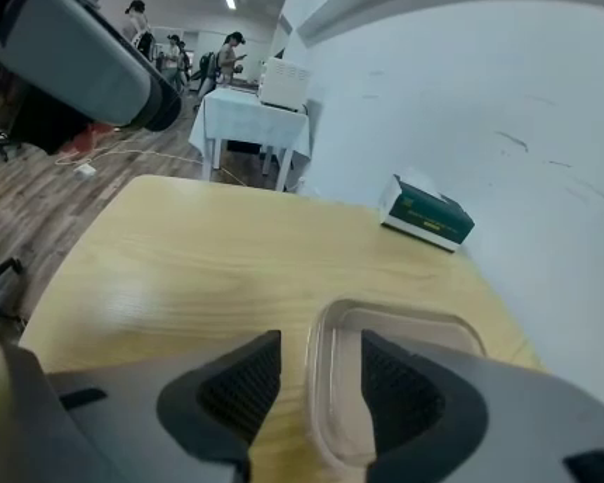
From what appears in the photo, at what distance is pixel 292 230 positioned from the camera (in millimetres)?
282

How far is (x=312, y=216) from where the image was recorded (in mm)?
319

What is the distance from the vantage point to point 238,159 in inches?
87.77

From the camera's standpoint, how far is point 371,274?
25.6cm

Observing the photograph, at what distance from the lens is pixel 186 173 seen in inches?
72.02

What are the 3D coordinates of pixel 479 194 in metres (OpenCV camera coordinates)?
(0.359, -0.093, 0.340)

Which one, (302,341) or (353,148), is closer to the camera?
(302,341)

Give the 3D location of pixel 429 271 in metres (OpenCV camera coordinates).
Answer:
(0.191, 0.048, 0.288)

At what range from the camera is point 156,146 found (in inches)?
84.62

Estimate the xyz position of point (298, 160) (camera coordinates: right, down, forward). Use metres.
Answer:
(-0.032, -0.602, 1.518)

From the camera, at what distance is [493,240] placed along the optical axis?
12.26 inches

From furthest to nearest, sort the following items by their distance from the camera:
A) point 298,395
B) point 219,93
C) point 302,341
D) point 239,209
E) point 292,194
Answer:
point 219,93, point 292,194, point 239,209, point 302,341, point 298,395

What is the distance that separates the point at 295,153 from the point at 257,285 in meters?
1.472

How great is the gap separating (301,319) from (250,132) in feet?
3.969

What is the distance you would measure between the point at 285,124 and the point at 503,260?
1224 mm

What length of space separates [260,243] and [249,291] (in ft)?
0.224

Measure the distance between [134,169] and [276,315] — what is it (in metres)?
2.296

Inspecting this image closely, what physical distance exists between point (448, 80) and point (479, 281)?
19.42 inches

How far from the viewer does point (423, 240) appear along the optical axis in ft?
1.136

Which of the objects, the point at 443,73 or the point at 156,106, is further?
the point at 443,73

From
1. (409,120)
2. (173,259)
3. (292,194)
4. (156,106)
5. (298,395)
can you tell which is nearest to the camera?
(156,106)

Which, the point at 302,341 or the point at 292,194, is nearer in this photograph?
the point at 302,341

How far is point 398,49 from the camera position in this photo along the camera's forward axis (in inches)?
21.26
